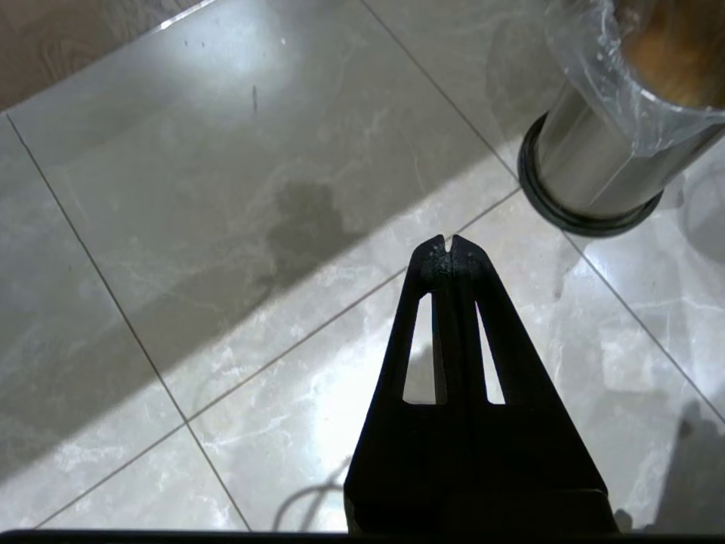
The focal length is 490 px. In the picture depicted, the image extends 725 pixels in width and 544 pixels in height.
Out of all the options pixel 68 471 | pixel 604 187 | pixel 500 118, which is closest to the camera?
pixel 604 187

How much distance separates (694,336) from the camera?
68.7 centimetres

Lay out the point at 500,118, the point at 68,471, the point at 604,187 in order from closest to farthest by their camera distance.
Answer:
the point at 604,187 < the point at 68,471 < the point at 500,118

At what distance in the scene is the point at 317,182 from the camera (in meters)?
0.80

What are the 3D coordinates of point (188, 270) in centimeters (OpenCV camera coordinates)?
(-26.0, -0.1, 76.8)

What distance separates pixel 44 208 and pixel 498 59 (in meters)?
0.79

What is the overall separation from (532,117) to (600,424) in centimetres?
50.2

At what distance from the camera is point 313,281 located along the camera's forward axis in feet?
2.47

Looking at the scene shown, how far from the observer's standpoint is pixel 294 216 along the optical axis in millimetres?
785

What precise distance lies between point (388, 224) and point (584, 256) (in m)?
0.31

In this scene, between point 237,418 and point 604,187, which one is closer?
point 604,187

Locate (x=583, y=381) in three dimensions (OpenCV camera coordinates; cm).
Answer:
(31.8, 15.7, 68.2)

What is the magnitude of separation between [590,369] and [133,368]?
0.66 metres

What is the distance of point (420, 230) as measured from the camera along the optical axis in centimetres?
76.9

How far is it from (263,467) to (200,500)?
0.09 metres

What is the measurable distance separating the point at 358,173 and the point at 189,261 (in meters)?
0.29

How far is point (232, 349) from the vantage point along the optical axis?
0.73 metres

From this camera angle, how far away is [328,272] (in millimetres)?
755

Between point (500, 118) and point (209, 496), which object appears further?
point (500, 118)

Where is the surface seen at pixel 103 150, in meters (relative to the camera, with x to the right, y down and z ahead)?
(-0.419, -0.197, 0.841)

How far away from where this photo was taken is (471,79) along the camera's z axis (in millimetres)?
846

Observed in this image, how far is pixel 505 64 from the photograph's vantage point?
851 millimetres

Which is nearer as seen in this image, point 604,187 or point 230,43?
point 604,187
